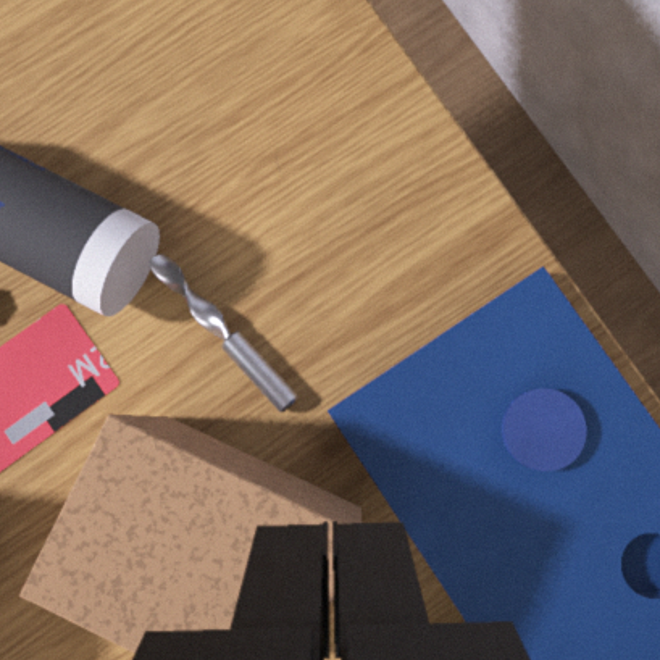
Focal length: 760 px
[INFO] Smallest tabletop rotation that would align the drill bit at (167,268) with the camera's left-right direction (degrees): 47
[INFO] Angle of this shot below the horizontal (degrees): 83
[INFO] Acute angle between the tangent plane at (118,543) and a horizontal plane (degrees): 0
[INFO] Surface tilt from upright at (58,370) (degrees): 90
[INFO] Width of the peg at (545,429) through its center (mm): 39
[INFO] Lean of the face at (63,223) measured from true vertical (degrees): 81
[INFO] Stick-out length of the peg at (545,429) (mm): 7
